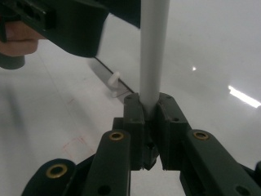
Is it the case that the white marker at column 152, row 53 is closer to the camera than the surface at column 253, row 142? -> Yes
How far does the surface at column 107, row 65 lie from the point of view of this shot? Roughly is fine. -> About 28 cm
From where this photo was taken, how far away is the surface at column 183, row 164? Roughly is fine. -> About 8 cm
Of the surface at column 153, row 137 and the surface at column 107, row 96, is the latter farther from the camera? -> Yes
